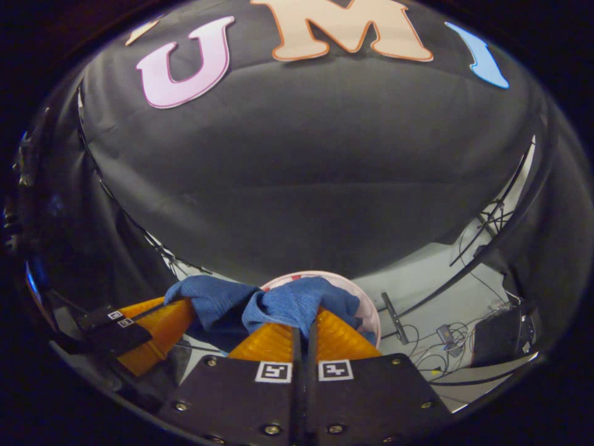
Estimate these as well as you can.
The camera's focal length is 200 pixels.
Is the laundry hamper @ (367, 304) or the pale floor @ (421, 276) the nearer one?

The laundry hamper.

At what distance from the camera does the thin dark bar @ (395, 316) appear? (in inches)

29.4 inches.

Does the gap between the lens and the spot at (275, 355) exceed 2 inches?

Yep.

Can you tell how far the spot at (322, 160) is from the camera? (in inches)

16.6 inches.

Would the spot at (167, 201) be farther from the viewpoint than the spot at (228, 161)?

Yep.

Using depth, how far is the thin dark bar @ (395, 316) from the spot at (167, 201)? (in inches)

41.9 inches.

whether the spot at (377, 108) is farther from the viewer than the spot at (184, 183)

Nope.

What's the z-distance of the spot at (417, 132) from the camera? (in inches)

13.2 inches.

